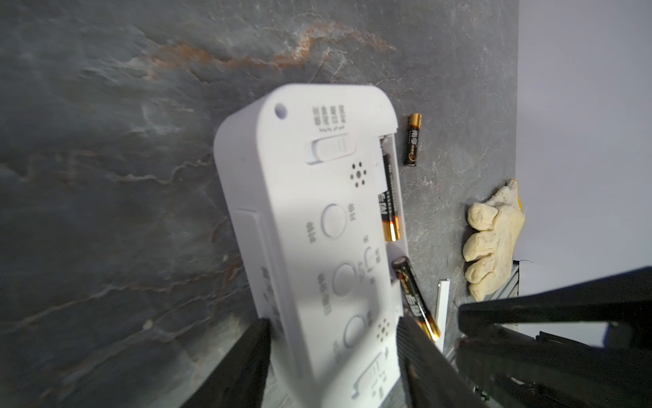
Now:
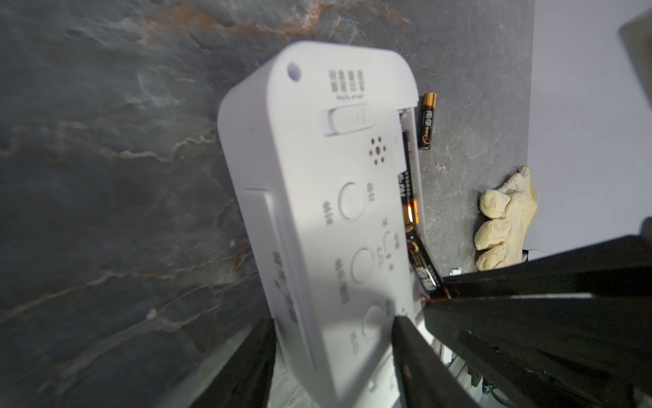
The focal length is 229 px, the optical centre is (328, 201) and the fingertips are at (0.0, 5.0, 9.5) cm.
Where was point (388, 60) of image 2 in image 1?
[368, 94]
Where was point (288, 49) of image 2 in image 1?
[276, 91]
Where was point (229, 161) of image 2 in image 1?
[223, 183]
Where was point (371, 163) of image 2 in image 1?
[352, 185]
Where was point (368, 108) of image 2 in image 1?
[349, 137]
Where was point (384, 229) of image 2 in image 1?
[365, 245]
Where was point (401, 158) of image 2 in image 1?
[382, 180]
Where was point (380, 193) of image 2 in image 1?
[361, 213]
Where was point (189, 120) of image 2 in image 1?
[188, 145]
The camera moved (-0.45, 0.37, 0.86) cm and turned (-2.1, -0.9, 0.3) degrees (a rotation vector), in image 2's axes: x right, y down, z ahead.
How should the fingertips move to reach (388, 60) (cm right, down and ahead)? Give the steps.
Same point in image 1: (368, 94)
Lens distortion: small
Without the rotation = (368, 94) rotated by (2.1, 0.9, -0.3) degrees = (372, 83)
Shift in y = 83 - 60 = 23 px
Pixels from centre = 83 - 201 = -118 px
Depth = (focal length * move down - pixels from centre * move ahead) / shift = (229 * 0.37 - (-118) * 0.86) / 23 = (84.73 - (-101.48)) / 23 = 186.21 / 23 = 8.1 cm
Right of the camera: about 2.1 cm
Down from the camera: about -4.6 cm
Offset = (right, down, depth) - fingertips = (2.1, -4.6, 8.1) - (0.0, 5.0, 9.5) = (2.1, -9.6, -1.4) cm
Between the fingers? no
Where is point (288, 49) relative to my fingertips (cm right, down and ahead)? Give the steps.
Same point in image 1: (276, 91)
Lens distortion: small
Without the rotation = (276, 91) rotated by (2.1, 0.9, -0.3) degrees = (278, 81)
Shift in y = 81 - 49 = 32 px
Pixels from centre = 81 - 201 = -120 px
Depth = (focal length * move down - pixels from centre * move ahead) / shift = (229 * 0.37 - (-120) * 0.86) / 32 = (84.73 - (-103.2)) / 32 = 187.93 / 32 = 5.9 cm
Right of the camera: about -1.0 cm
Down from the camera: about -3.6 cm
Offset = (right, down, depth) - fingertips = (-1.0, -3.6, 5.9) - (0.0, 5.0, 9.5) = (-1.0, -8.6, -3.6) cm
Between the fingers? no
